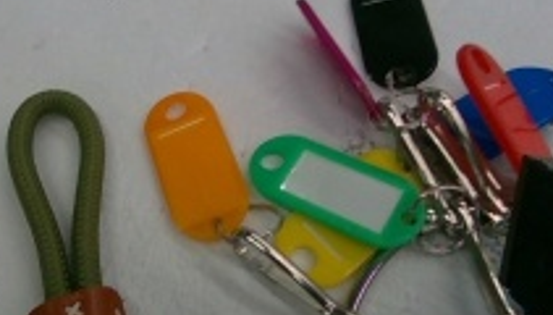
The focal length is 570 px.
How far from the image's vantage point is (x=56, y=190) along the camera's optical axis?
0.504 feet

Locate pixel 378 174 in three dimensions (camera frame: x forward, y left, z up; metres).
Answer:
(0.154, -0.026, -0.004)

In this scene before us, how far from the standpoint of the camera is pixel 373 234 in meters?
0.145

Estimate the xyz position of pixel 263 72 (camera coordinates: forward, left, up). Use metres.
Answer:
(0.181, 0.005, 0.027)

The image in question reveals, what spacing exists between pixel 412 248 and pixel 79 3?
0.442ft

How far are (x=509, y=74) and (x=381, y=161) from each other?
51mm

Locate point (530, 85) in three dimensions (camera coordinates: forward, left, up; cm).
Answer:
(17.5, -7.0, 2.0)

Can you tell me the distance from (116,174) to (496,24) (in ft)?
0.431

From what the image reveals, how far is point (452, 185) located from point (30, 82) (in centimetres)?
12.8

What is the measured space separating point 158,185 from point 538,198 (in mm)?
95

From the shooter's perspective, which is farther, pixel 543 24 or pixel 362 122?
pixel 543 24

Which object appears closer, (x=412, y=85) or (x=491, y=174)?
(x=491, y=174)

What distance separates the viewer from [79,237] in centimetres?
13.7

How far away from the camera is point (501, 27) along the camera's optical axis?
0.197m

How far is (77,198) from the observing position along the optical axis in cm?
14.4

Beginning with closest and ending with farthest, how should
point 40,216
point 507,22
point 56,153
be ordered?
point 40,216 → point 56,153 → point 507,22

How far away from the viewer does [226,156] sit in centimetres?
15.6

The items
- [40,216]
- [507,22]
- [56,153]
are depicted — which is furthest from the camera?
[507,22]

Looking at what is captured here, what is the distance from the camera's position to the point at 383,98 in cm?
15.9

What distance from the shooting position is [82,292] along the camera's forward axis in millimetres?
126

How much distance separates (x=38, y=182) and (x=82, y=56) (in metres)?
0.052

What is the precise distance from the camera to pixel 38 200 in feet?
0.464
